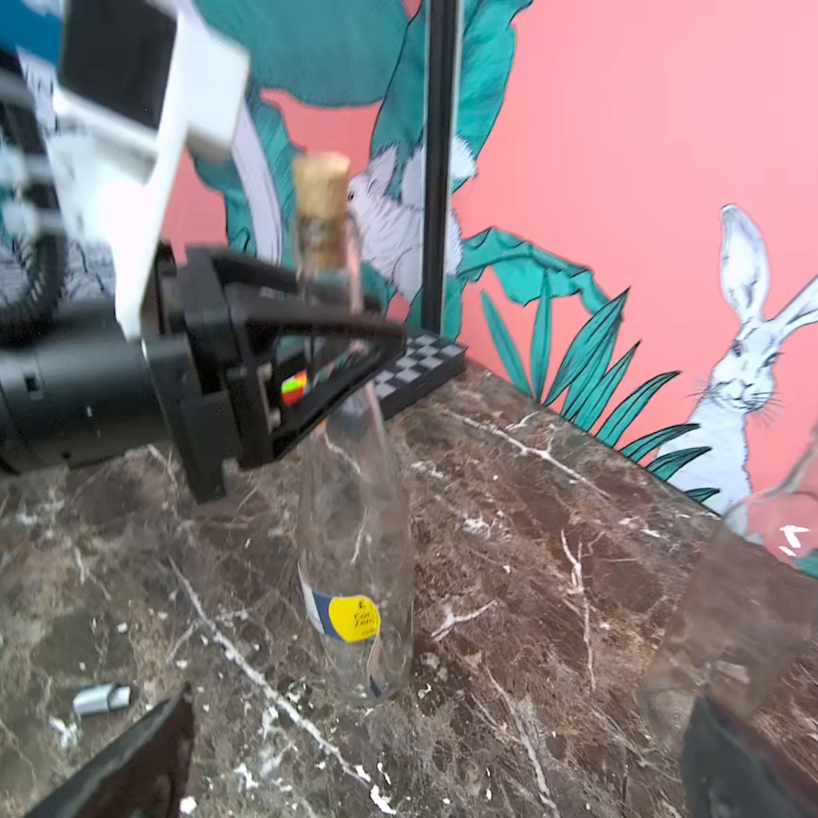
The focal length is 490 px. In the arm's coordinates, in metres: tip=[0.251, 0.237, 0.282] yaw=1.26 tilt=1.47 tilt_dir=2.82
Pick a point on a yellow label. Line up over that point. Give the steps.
Yellow label: pixel (351, 610)
Spot straight below the gripper: below the image
Error right in the image ≈ -0.043 m
Error up in the image ≈ 0.137 m
Image right, in the arm's axes = (cos(yaw), sin(yaw)) = (cos(1.26), sin(1.26)) = (0.306, 0.952)
Image up, in the arm's axes = (-sin(yaw), cos(yaw)) = (-0.952, 0.306)
Move = error right × image right + error up × image up = -0.043 × (0.306, 0.952) + 0.137 × (-0.952, 0.306) = (-0.144, 0.001) m
Target = tip + move = (0.251, 0.237) + (-0.144, 0.001) = (0.107, 0.238) m
Length of the move = √((-0.144)² + 0.001²) = 0.144 m
Lined up already (within 0.02 m)? 0.144 ≥ 0.02, so no
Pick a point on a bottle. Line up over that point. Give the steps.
Bottle: pixel (779, 568)
Spot straight below the gripper: below the image
Error right in the image ≈ 0.179 m
Error up in the image ≈ 0.124 m
Image right, in the arm's axes = (cos(yaw), sin(yaw)) = (cos(1.26), sin(1.26)) = (0.306, 0.952)
Image up, in the arm's axes = (-sin(yaw), cos(yaw)) = (-0.952, 0.306)
Move = error right × image right + error up × image up = 0.179 × (0.306, 0.952) + 0.124 × (-0.952, 0.306) = (-0.063, 0.208) m
Target = tip + move = (0.251, 0.237) + (-0.063, 0.208) = (0.188, 0.445) m
Length of the move = √((-0.063)² + 0.208²) = 0.217 m
Lined up already (within 0.02 m)? 0.217 ≥ 0.02, so no
